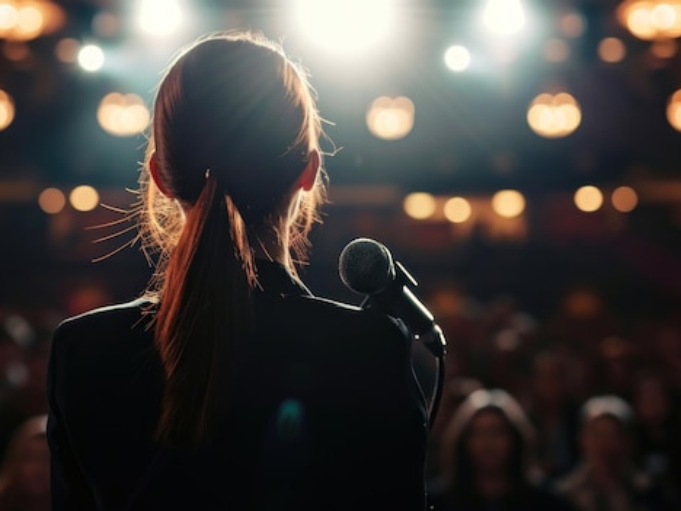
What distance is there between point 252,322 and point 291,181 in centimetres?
21

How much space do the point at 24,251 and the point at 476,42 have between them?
12.3 metres

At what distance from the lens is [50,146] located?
1053 inches

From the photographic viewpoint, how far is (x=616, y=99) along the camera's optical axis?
86.4 feet

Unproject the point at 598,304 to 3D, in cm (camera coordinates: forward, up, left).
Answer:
(2646, -104, -543)

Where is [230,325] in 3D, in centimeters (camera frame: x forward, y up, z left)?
(163, -9, 14)

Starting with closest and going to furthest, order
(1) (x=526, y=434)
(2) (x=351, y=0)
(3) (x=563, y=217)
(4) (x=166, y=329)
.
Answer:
(4) (x=166, y=329)
(1) (x=526, y=434)
(2) (x=351, y=0)
(3) (x=563, y=217)

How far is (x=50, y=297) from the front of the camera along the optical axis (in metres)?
26.4

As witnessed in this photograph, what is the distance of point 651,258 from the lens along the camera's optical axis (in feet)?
86.1

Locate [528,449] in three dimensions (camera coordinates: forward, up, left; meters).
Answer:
(5.85, -0.90, -0.88)

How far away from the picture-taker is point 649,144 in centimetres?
2682

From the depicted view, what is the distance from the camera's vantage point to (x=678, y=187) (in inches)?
1296

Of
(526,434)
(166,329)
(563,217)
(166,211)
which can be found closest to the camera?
(166,329)

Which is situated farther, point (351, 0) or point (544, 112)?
point (544, 112)

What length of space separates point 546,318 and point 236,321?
23771 mm

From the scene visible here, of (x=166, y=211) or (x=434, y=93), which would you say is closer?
(x=166, y=211)

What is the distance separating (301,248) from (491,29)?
48.1 feet

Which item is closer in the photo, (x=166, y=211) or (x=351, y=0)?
(x=166, y=211)

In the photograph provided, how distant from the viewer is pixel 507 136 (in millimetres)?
26158

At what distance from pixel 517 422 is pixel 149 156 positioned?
423 cm

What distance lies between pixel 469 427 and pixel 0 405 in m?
3.22

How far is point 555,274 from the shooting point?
26.5 m

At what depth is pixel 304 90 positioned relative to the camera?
5.71 ft
